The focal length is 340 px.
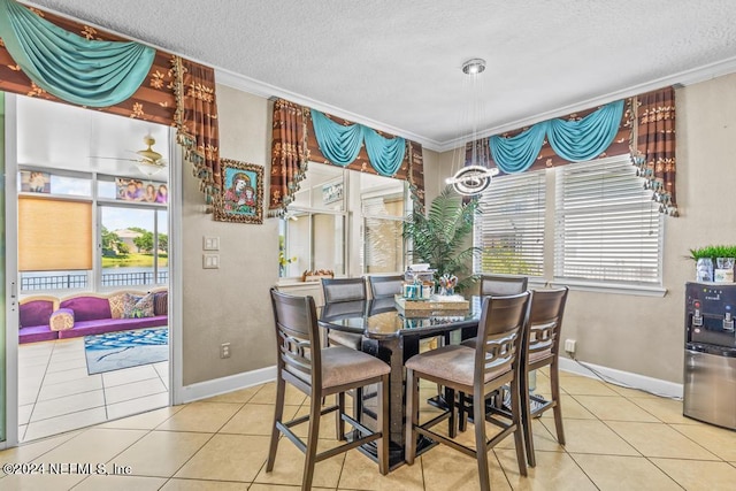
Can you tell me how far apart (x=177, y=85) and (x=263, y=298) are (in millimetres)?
1838

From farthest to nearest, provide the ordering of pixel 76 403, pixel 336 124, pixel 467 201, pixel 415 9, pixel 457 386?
1. pixel 467 201
2. pixel 336 124
3. pixel 76 403
4. pixel 415 9
5. pixel 457 386

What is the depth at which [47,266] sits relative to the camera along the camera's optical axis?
5516mm

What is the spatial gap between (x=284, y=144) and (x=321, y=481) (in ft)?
8.58

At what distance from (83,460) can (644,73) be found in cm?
477

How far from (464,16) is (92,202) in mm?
6470

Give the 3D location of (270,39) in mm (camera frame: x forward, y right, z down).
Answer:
(2412, -679, -1439)

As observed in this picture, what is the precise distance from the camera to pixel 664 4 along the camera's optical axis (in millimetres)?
2016

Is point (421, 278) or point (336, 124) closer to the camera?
point (421, 278)

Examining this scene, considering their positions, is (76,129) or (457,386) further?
(76,129)

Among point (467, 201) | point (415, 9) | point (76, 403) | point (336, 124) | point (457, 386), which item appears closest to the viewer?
point (457, 386)

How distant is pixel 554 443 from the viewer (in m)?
2.18

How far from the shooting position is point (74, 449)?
6.84ft

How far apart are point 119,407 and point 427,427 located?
2.38 meters

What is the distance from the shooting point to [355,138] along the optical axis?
12.4 ft

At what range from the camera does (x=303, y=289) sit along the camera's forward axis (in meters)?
3.51

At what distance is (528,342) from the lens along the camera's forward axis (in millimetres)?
1959

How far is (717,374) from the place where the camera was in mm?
2400

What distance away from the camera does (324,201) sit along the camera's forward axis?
12.8 ft

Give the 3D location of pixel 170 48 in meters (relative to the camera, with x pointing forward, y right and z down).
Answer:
(2.52, -1.44, -1.44)

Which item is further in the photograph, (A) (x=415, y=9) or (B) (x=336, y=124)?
(B) (x=336, y=124)

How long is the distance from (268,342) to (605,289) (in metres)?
3.22

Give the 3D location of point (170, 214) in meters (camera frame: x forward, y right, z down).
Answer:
(2.70, -1.54, -0.24)
